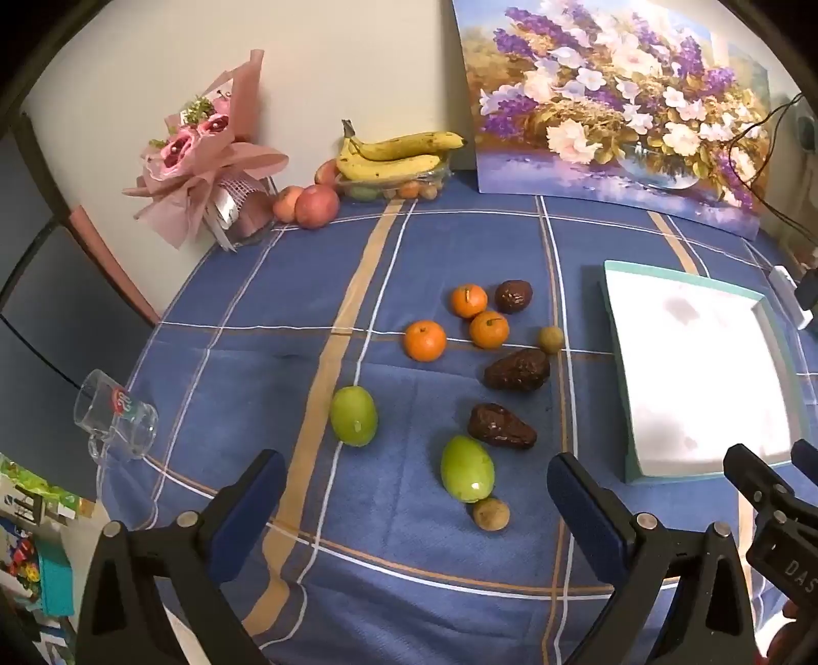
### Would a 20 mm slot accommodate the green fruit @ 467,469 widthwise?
no

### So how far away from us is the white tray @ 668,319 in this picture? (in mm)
The white tray @ 668,319 sits about 266 mm away.

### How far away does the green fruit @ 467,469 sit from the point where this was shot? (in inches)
That's 8.3 in.

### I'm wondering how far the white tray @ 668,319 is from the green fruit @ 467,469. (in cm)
I get 28.4 cm.

